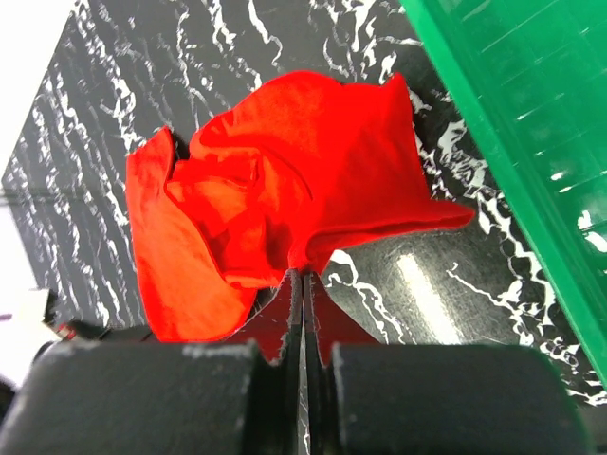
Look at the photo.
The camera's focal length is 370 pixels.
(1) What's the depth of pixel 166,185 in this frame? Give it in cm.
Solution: 40.5cm
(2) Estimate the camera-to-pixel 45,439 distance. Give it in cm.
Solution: 2.9cm
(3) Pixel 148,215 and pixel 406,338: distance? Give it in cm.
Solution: 32.3cm
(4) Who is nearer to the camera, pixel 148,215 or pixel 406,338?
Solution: pixel 406,338
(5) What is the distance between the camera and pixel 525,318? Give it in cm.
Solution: 26.2cm
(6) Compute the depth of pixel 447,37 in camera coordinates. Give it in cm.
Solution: 21.3cm
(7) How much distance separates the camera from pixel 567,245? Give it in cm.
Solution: 21.2cm
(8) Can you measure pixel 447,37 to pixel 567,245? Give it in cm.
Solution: 13.9cm
